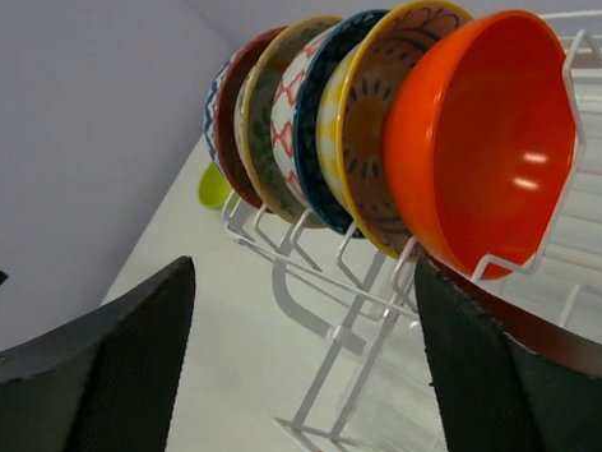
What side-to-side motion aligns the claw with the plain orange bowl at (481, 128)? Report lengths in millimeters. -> Close to 83 millimeters to the right.
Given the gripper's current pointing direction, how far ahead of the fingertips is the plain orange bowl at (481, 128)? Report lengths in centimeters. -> 9.5 centimeters along the approach axis.
